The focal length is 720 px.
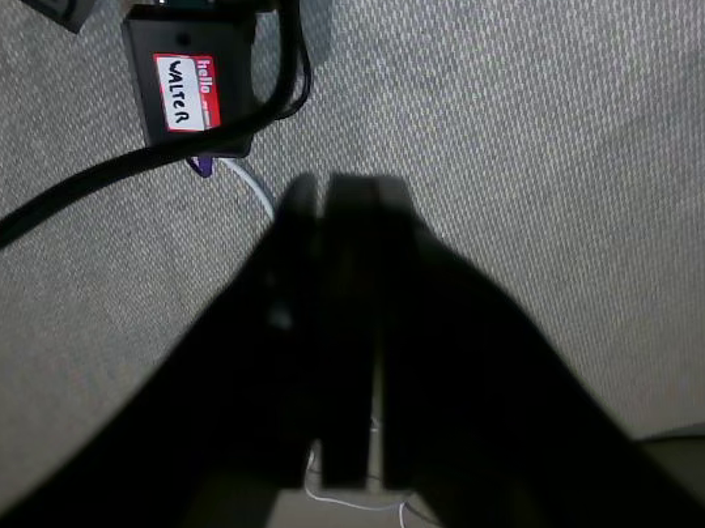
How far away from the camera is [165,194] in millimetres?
779

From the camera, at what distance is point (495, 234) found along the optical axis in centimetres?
81.5

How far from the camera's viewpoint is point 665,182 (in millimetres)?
764

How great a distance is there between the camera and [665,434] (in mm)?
1085

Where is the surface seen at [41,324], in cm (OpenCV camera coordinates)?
(-39.7, 7.9, 91.8)

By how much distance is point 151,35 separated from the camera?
1.887 feet

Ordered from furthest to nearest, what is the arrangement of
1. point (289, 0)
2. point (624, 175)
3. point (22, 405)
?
1. point (22, 405)
2. point (624, 175)
3. point (289, 0)

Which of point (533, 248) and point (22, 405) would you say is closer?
point (533, 248)

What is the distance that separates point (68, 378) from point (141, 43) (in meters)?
0.575

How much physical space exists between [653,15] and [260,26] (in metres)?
0.347

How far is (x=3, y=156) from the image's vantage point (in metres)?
0.755

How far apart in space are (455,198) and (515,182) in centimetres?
6.5

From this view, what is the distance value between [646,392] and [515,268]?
0.334 meters

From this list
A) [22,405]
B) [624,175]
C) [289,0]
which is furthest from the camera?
[22,405]

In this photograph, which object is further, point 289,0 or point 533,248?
point 533,248

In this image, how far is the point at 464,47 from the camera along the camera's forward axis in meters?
0.661

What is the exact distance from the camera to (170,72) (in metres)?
0.595

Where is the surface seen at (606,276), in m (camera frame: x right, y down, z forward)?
(0.305, 0.016, 0.857)

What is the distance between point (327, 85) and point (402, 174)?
127 mm

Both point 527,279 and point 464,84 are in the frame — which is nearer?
point 464,84

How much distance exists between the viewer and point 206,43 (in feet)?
1.904

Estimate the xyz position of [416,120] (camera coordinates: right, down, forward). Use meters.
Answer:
(0.064, -0.140, 0.714)

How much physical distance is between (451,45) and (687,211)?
341mm
